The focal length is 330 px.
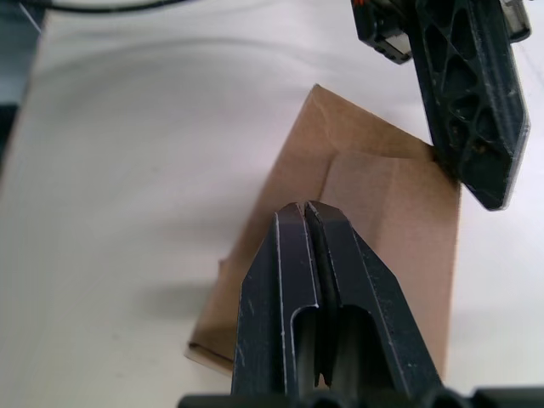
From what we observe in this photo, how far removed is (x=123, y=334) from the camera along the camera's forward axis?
0.133 m

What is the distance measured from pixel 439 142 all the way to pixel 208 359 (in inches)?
3.99

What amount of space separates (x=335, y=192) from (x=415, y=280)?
0.036 meters

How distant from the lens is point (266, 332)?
0.187ft

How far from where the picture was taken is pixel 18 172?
155mm

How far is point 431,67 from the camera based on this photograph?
0.352 ft

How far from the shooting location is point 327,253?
0.069 m

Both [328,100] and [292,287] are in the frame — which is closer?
[292,287]

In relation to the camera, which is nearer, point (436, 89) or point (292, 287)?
point (292, 287)

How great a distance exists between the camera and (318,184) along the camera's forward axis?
111mm

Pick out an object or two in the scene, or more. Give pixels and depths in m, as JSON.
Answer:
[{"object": "box", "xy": [382, 212], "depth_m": 0.106}]

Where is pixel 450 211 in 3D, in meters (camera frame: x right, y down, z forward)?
(0.060, 0.003, 0.112)

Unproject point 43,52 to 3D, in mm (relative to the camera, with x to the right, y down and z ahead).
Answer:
(-127, -84, 184)

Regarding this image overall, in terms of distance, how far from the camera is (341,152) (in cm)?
11.6

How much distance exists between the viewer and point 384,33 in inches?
4.57

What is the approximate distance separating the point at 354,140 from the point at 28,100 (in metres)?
0.168

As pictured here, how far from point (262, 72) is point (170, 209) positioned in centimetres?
10.2
